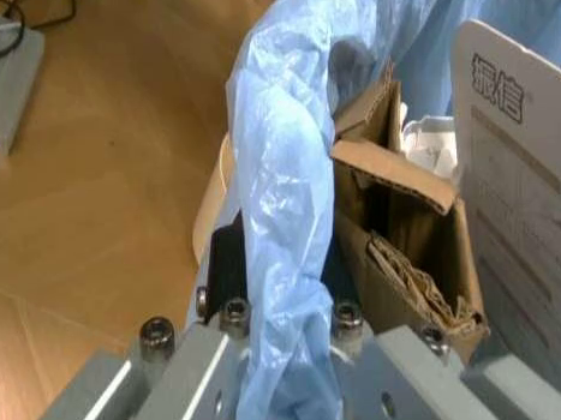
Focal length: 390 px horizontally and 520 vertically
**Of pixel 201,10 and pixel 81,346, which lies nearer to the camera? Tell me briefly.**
Depth-wise, of pixel 201,10 and pixel 81,346, the nearer is pixel 81,346.

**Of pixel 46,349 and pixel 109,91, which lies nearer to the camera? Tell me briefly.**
Depth-wise, of pixel 46,349 and pixel 109,91, the nearer is pixel 46,349.

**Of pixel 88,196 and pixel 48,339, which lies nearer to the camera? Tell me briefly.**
Depth-wise, of pixel 88,196 and pixel 48,339, the nearer is pixel 48,339.

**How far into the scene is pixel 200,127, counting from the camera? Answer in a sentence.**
Relative to the camera, pixel 200,127 sits at a depth of 108 cm.

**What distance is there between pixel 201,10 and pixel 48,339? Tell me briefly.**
The distance separating pixel 201,10 and pixel 48,339 is roughly 91 cm.

